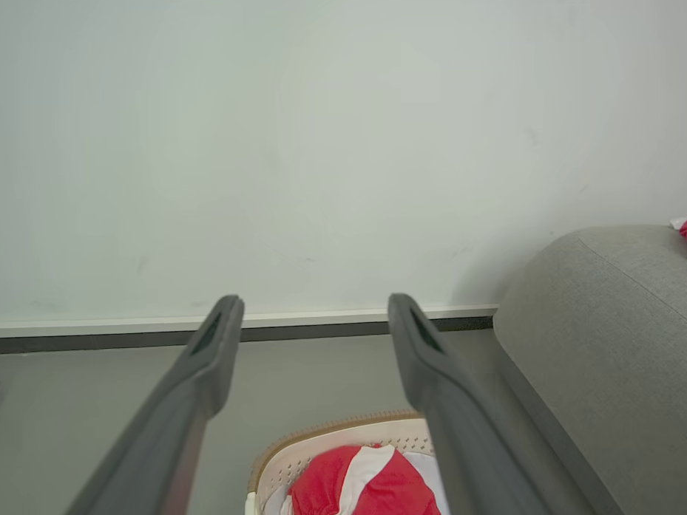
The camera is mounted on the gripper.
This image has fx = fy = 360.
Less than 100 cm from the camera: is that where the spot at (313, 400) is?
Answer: Yes
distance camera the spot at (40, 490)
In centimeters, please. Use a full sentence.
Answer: The spot at (40, 490) has a depth from the camera of 42.5 cm.
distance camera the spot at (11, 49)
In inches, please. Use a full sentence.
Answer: The spot at (11, 49) sits 15.3 in from the camera.
